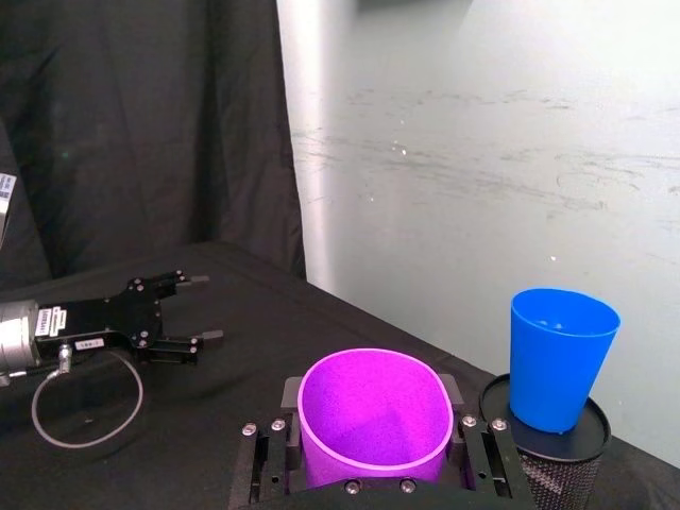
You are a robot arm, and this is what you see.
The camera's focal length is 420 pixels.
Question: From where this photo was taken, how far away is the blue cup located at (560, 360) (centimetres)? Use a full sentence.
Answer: The depth of the blue cup located at (560, 360) is 24.7 cm.

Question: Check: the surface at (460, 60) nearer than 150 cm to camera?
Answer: Yes

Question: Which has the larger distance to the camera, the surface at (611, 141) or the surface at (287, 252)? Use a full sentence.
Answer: Depth comparison of the surface at (611, 141) and the surface at (287, 252): the farther is the surface at (287, 252).

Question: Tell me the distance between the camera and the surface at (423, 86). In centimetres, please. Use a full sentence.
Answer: Looking through the camera, the surface at (423, 86) is about 76.9 cm away.

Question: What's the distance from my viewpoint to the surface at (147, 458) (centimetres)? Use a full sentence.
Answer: In this image, the depth of the surface at (147, 458) is roughly 37.5 cm.

